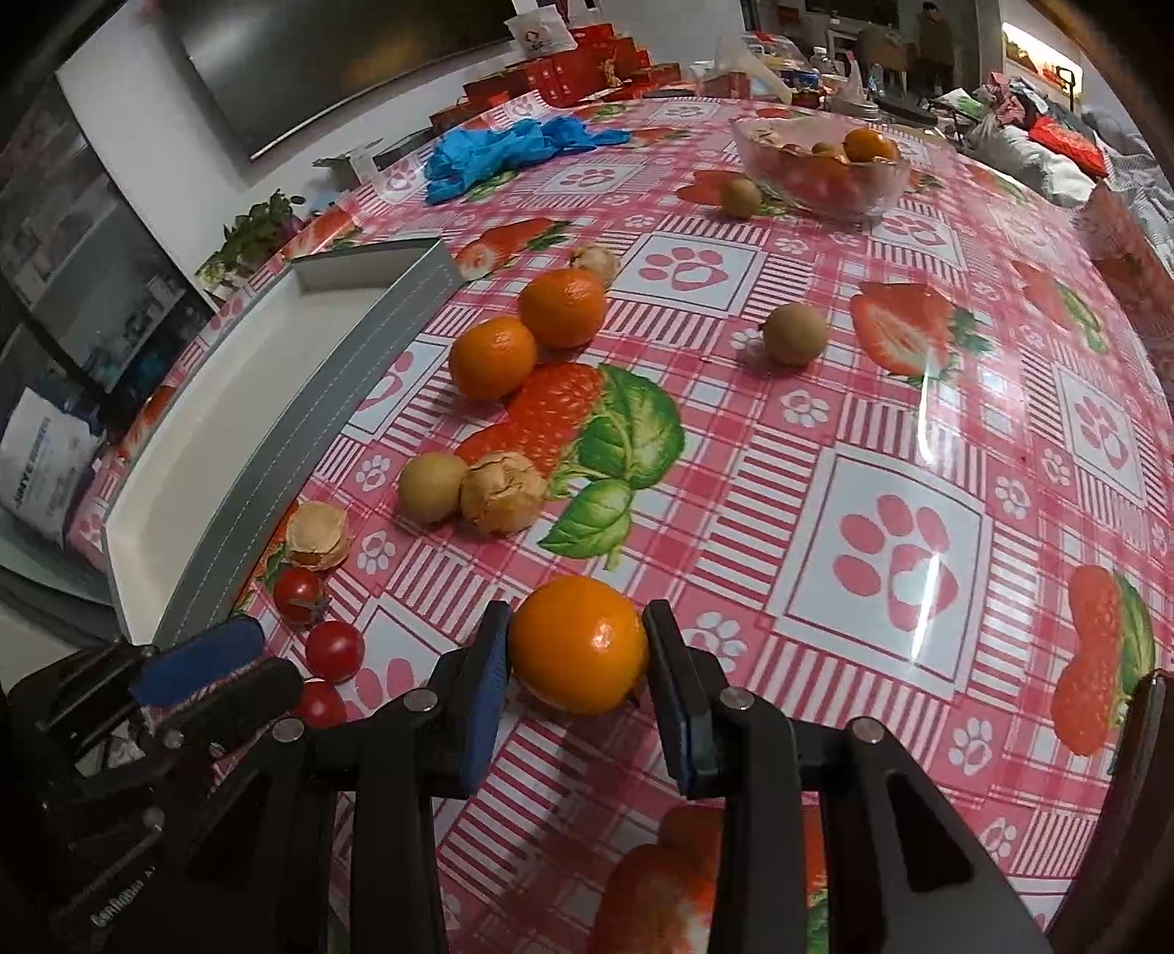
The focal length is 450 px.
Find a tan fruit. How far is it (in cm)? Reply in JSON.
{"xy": [430, 478], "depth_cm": 15.1}
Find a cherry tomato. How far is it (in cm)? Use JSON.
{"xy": [332, 643], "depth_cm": 13.7}
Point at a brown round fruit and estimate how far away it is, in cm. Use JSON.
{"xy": [792, 329], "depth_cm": 14.8}
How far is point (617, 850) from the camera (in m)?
0.10
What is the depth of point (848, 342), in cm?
16.2
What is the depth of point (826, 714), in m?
0.10
